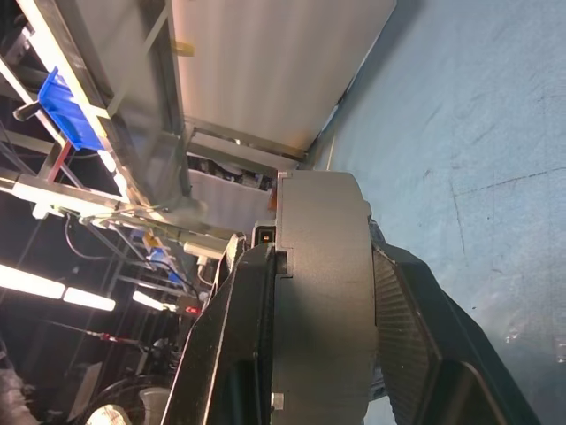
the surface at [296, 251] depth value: 9 centimetres.
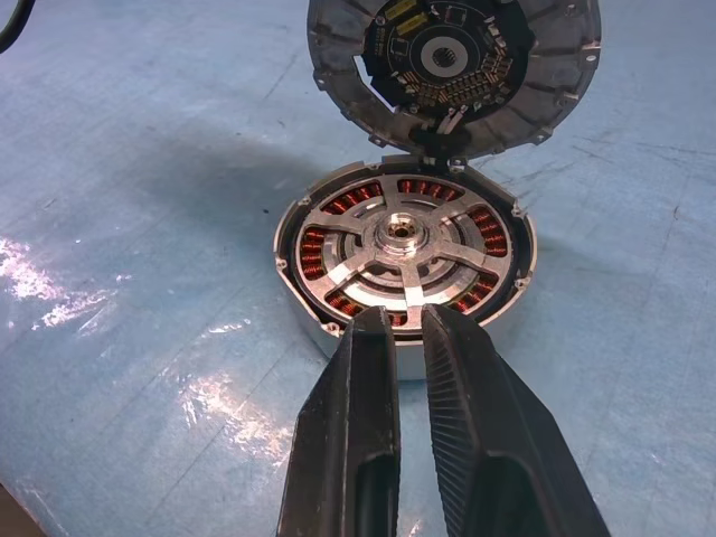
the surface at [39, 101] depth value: 32 centimetres.
